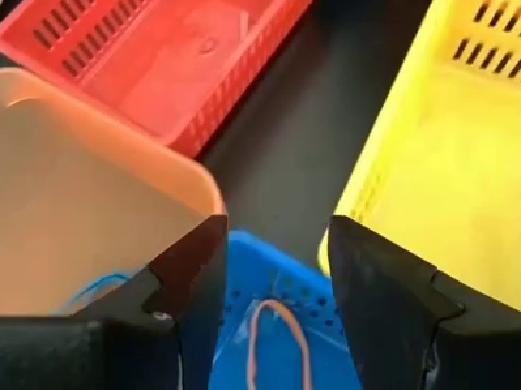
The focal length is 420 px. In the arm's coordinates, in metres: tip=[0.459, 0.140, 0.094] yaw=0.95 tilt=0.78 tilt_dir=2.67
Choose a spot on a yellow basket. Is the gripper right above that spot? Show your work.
Yellow basket: at (504, 179)
Going straight down, the gripper lands at: (288, 261)
Gap right in the picture: about 0.102 m
Gap up in the picture: about 0.046 m
Picture right, in the arm's axes = (cos(yaw), sin(yaw)) = (cos(0.95), sin(0.95)) = (0.582, 0.813)
Picture up, in the arm's axes = (-sin(yaw), cos(yaw)) = (-0.813, 0.582)
Move = gap right * picture right + gap up * picture up = 0.102 * (0.582, 0.813) + 0.046 * (-0.813, 0.582) = (0.022, 0.110) m
Target = tip + move = (0.459, 0.140) + (0.022, 0.110) = (0.481, 0.250) m
Distance to move = sqrt(0.022^2 + 0.110^2) = 0.112 m
Lined up (within 0.02 m)? 0.112 >= 0.02, so no
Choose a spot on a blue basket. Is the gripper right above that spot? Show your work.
Blue basket: at (267, 274)
Going straight down, the gripper lands at: (288, 261)
Gap right in the picture: about -0.010 m
Gap up in the picture: about -0.002 m
Picture right, in the arm's axes = (cos(yaw), sin(yaw)) = (cos(0.95), sin(0.95)) = (0.582, 0.813)
Picture up, in the arm's axes = (-sin(yaw), cos(yaw)) = (-0.813, 0.582)
Move = gap right * picture right + gap up * picture up = -0.010 * (0.582, 0.813) + (-0.002) * (-0.813, 0.582) = (-0.004, -0.009) m
Target = tip + move = (0.459, 0.140) + (-0.004, -0.009) = (0.455, 0.131) m
Distance to move = sqrt((-0.004)^2 + (-0.009)^2) = 0.010 m
Lined up (within 0.02 m)? 0.010 < 0.02, so yes
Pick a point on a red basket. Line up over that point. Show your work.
Red basket: at (150, 26)
Going straight down, the gripper lands at: (288, 261)
Gap right in the picture: about -0.081 m
Gap up in the picture: about 0.154 m
Picture right, in the arm's axes = (cos(yaw), sin(yaw)) = (cos(0.95), sin(0.95)) = (0.582, 0.813)
Picture up, in the arm's axes = (-sin(yaw), cos(yaw)) = (-0.813, 0.582)
Move = gap right * picture right + gap up * picture up = -0.081 * (0.582, 0.813) + 0.154 * (-0.813, 0.582) = (-0.172, 0.024) m
Target = tip + move = (0.459, 0.140) + (-0.172, 0.024) = (0.287, 0.164) m
Distance to move = sqrt((-0.172)^2 + 0.024^2) = 0.174 m
Already lined up (within 0.02 m)? 0.174 >= 0.02, so no
